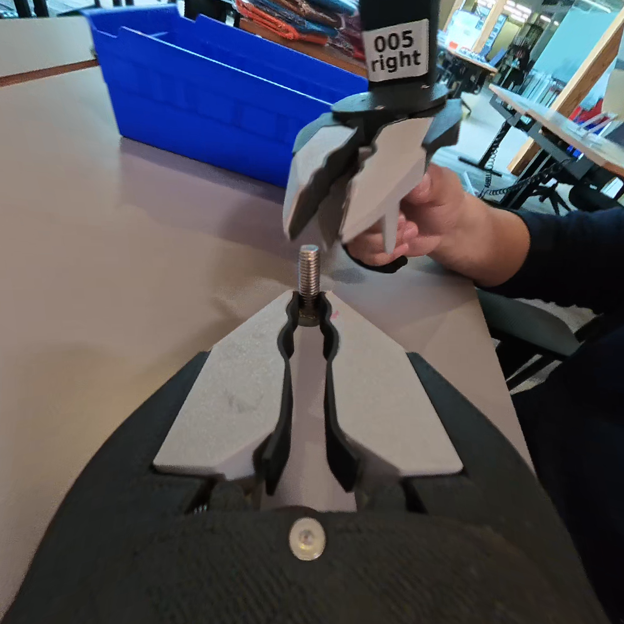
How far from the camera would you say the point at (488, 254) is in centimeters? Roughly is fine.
33
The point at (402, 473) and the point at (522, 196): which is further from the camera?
point at (522, 196)
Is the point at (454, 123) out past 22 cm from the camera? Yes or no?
no
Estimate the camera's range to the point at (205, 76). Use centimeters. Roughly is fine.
30
